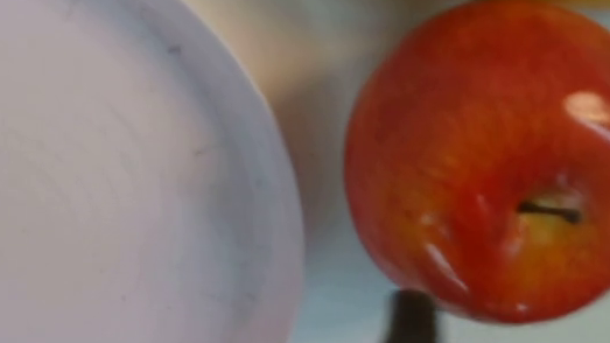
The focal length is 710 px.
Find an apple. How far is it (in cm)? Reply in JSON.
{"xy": [509, 167], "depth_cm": 15.0}
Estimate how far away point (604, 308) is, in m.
0.246
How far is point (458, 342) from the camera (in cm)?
24.7
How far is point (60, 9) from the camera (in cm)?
19.8
